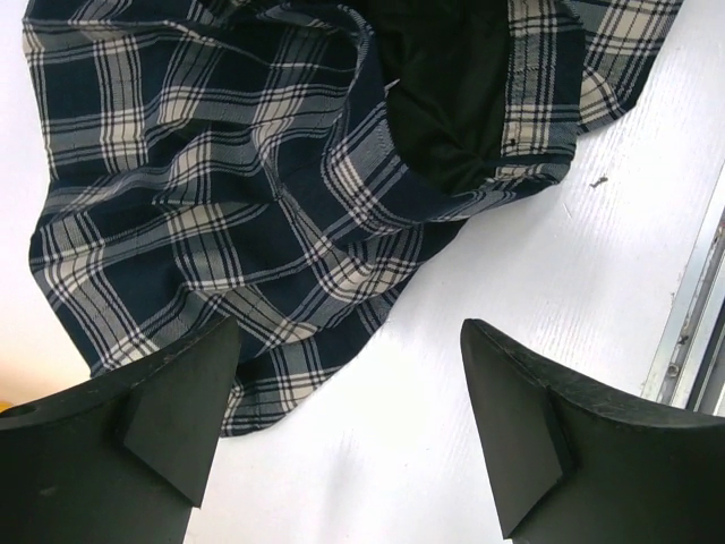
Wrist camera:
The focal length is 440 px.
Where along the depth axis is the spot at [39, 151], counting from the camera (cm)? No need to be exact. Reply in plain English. The spot at [39, 151] has a depth from the camera of 38 centimeters.
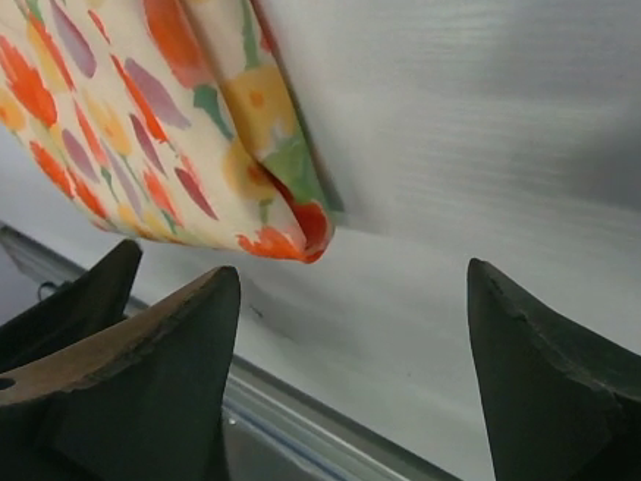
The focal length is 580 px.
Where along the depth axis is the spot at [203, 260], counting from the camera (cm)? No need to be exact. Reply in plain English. The spot at [203, 260] has a depth from the camera of 37 centimeters.
